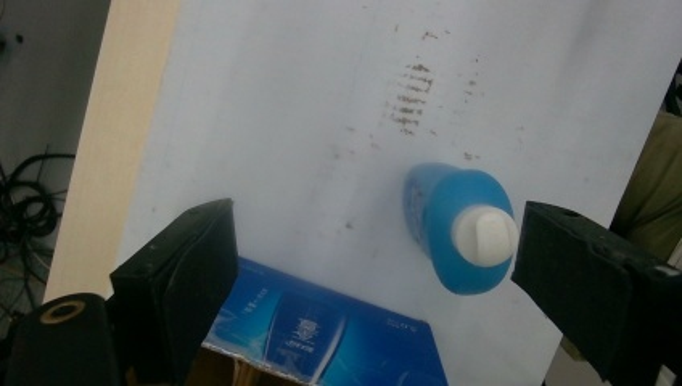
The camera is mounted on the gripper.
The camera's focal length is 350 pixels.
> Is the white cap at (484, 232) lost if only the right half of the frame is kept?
no
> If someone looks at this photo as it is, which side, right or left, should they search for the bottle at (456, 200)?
right
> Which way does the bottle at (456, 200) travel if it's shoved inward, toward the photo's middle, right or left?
left
